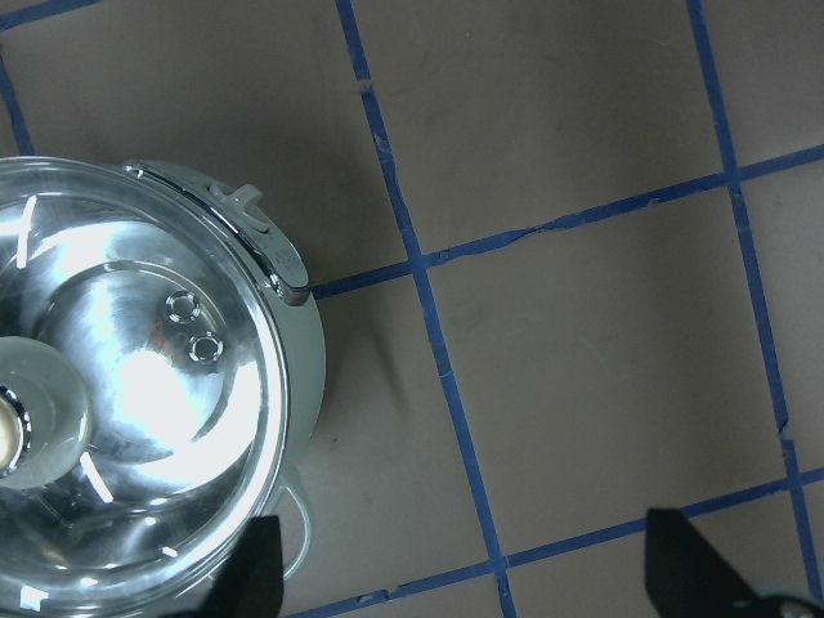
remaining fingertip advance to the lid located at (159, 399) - 22.9 cm
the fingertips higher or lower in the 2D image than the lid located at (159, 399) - lower
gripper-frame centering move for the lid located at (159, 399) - 18.0 cm to the left, then 2.7 cm down
